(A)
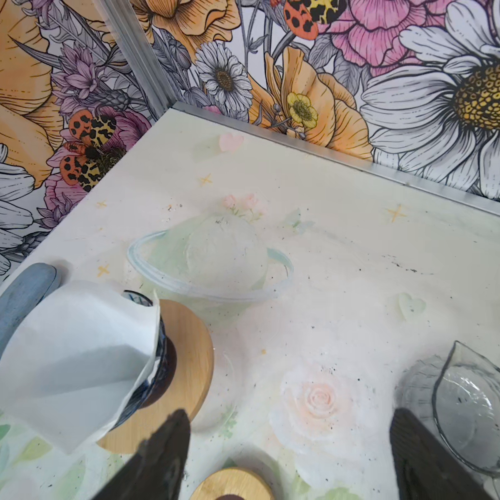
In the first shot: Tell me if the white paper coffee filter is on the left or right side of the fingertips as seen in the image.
Left.
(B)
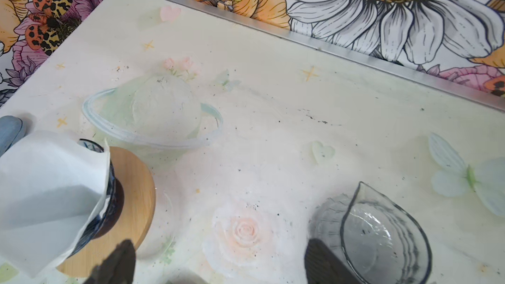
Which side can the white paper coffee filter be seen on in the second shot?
Left.
